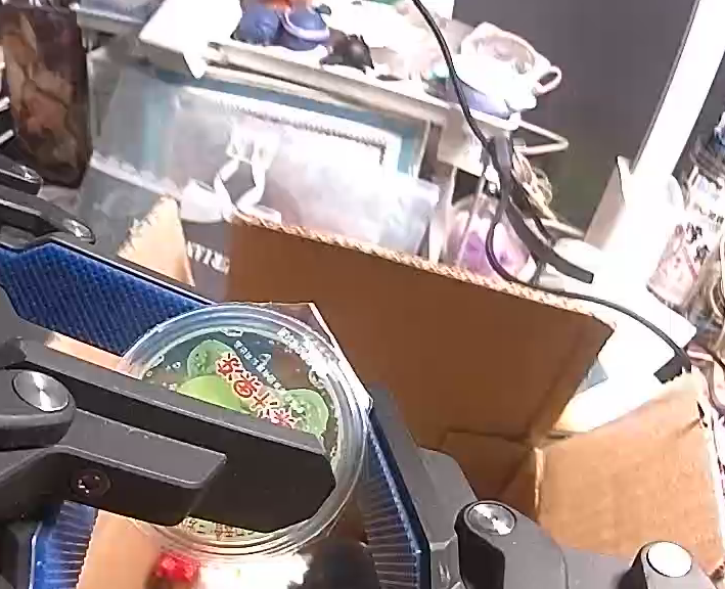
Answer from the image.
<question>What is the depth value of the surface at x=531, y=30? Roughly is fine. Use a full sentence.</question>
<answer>The camera sees the surface at x=531, y=30 at a depth of 49 centimeters.</answer>
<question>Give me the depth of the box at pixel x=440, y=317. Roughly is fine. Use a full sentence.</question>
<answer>The distance from the camera to the box at pixel x=440, y=317 is 21 centimeters.</answer>
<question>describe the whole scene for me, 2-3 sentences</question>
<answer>A black and blue gripper holds a round, clear-rimmed container with a green design and red Asian characters on its lid. Behind it is an open brown cardboard box. The background is a cluttered area with a white shelf holding assorted items, clear plastic packaging and a black cable.</answer>
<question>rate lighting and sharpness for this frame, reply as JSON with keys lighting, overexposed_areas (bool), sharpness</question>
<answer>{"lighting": "bright", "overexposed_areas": true, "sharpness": "somewhat soft and grainy"}</answer>
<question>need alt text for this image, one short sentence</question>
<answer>A robot gripper holds a round green-labelled container near an open cardboard box in a cluttered room.</answer>
